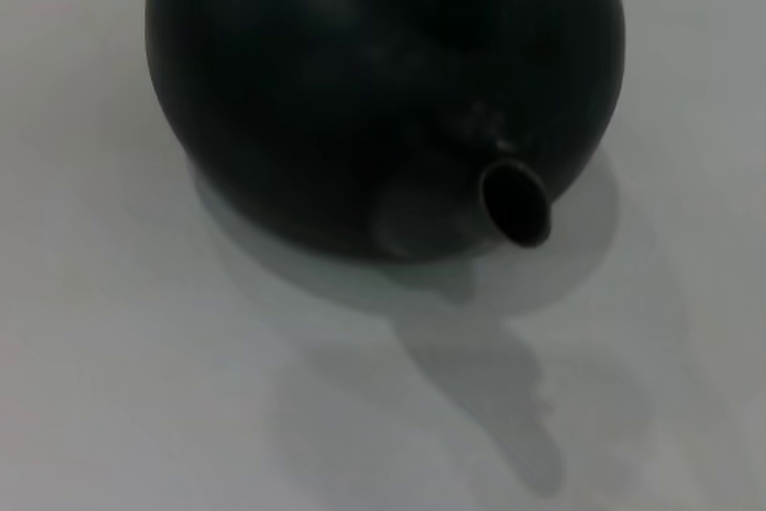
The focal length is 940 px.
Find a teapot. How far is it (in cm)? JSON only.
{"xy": [390, 75], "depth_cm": 20.3}
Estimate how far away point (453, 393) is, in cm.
24.3
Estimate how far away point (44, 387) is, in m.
0.223
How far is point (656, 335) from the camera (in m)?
0.267
